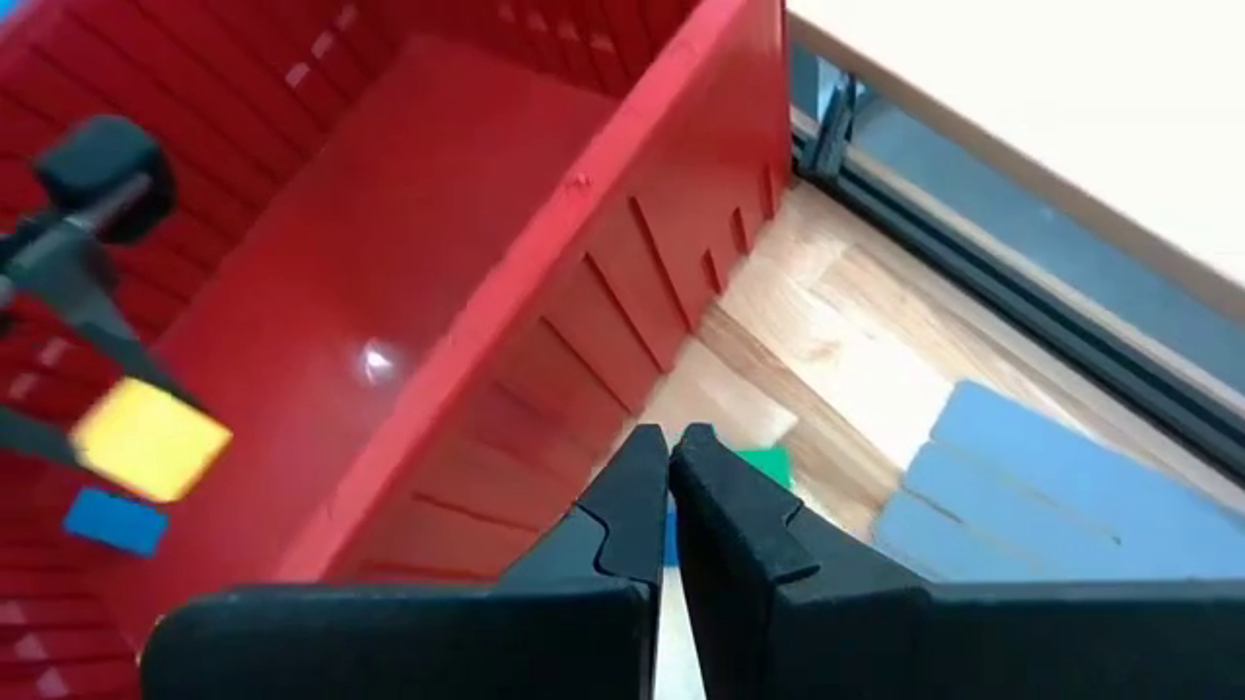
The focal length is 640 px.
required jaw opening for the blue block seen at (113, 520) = 3.4 cm
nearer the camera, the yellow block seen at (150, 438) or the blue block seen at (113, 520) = The yellow block
